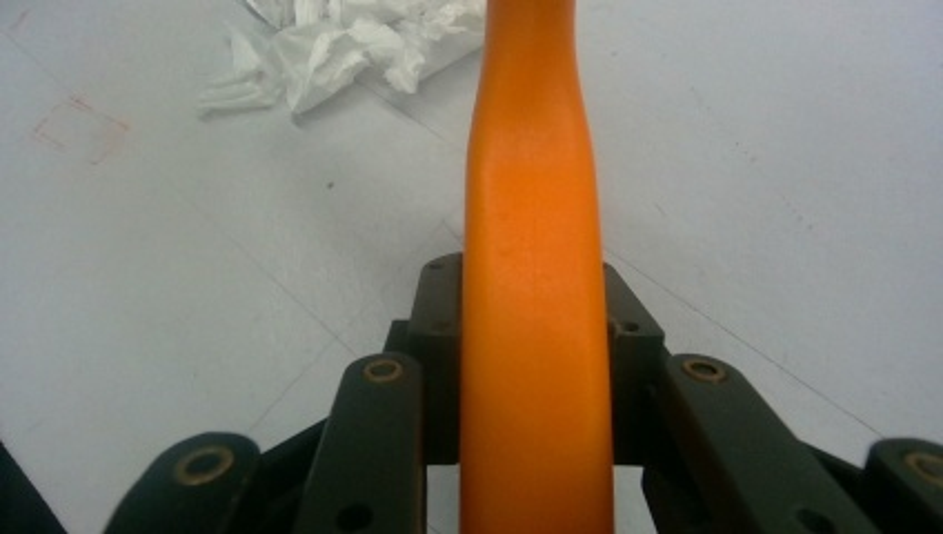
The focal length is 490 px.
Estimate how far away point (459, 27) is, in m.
0.22
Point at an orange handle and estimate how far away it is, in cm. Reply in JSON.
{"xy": [534, 361], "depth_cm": 7.5}
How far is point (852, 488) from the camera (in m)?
0.06
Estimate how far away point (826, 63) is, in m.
0.21
